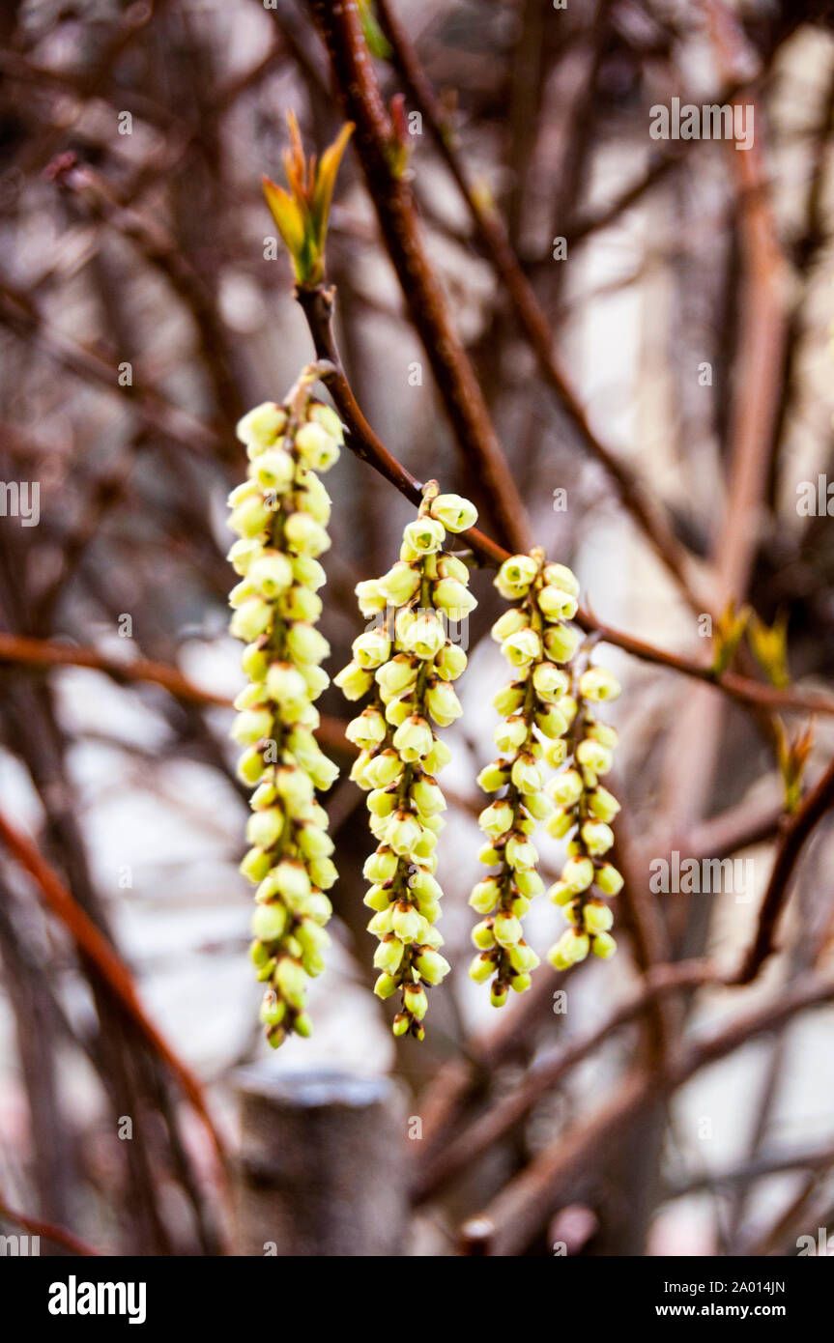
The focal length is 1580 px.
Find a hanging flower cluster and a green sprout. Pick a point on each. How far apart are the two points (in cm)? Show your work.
Hanging flower cluster: at (282, 691), depth ≈ 20.3 cm
Green sprout: at (306, 202), depth ≈ 21.2 cm
Difference across the image ≈ 6.6 cm
Depth difference = 21.2 - 20.3 = 0.9 cm
Straight-line distance = √(difference across the image² + depth difference²) = √(6.6² + 0.9²) = 6.7 cm
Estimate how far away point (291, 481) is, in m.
0.204
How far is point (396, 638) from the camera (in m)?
0.217
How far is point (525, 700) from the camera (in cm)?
22.2
